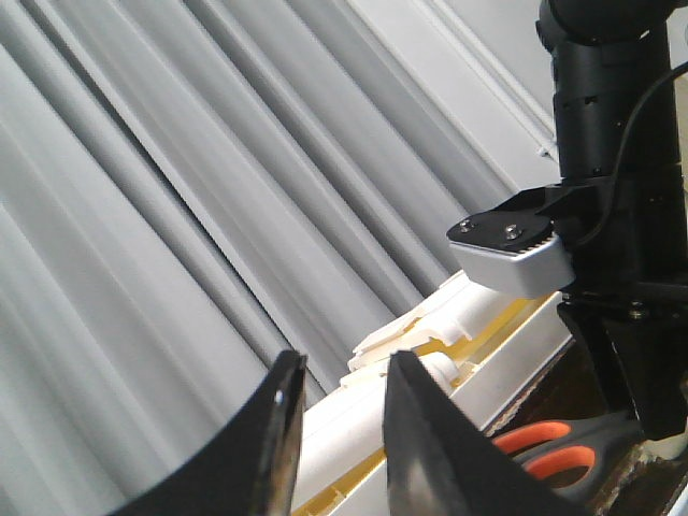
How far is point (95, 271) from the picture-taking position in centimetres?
83.2

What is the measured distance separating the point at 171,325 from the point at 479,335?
1.930 feet

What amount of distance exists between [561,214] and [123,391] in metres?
0.676

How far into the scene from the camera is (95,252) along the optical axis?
0.849m

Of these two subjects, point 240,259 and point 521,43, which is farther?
point 521,43

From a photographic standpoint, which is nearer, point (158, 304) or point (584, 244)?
point (584, 244)

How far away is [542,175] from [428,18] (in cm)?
40.6

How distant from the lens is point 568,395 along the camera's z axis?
0.338 m

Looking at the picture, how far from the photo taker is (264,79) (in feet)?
3.399

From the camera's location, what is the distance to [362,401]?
33.4cm

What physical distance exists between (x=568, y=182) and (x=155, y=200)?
2.420ft

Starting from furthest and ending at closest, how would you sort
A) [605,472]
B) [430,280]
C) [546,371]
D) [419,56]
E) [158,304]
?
1. [419,56]
2. [430,280]
3. [158,304]
4. [546,371]
5. [605,472]

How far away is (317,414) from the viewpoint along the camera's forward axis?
1.289 ft

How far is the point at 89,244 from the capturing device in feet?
2.789

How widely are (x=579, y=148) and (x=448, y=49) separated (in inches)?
36.52

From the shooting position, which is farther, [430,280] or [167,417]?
[430,280]

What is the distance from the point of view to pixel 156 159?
0.901 m

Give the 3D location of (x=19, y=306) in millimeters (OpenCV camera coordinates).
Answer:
(-480, 104, 791)

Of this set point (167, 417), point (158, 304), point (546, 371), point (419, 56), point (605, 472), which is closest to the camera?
point (605, 472)

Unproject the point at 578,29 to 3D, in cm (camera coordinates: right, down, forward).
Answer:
(10.7, -9.5, 24.5)

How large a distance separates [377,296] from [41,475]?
53.9 cm

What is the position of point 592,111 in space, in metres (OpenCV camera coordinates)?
(0.115, -0.058, 0.248)

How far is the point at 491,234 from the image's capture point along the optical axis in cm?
24.4
